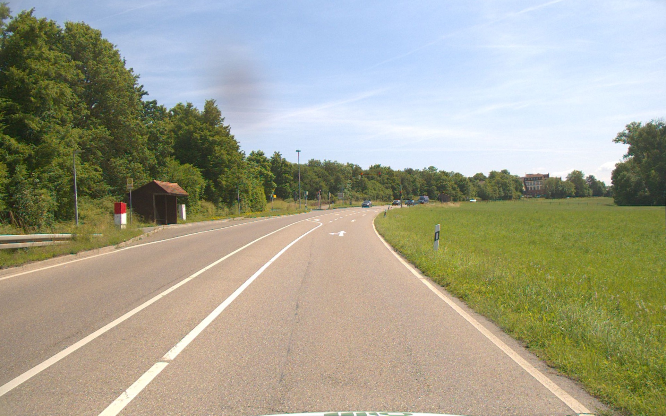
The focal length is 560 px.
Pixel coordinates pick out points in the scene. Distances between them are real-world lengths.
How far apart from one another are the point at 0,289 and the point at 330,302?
5926mm

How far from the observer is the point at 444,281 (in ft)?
36.1

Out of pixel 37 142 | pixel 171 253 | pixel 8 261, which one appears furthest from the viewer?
pixel 37 142

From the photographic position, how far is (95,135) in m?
36.3

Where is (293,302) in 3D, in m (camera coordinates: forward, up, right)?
(8.62, -1.43, -0.68)

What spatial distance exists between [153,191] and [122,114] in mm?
5577

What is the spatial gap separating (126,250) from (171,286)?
8.41 m

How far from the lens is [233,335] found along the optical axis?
6539 mm

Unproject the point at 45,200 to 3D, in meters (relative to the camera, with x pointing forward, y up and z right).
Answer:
(27.19, 0.21, -14.24)

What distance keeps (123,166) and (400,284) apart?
1339 inches

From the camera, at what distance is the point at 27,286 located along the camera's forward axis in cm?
1022

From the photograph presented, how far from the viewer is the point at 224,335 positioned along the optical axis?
6500 millimetres

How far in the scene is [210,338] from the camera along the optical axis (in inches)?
248

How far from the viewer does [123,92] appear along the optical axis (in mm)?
39316

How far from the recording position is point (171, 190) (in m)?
41.2

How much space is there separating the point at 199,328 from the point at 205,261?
807 centimetres

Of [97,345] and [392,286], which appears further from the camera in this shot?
[392,286]

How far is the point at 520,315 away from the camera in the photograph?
7021 mm

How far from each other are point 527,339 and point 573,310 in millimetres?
855

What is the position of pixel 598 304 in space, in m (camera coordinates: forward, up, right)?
(7.26, -1.24, 3.38)

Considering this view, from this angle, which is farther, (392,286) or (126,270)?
(126,270)

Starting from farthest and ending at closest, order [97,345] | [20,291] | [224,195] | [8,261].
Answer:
1. [224,195]
2. [8,261]
3. [20,291]
4. [97,345]

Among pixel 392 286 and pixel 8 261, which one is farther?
pixel 8 261
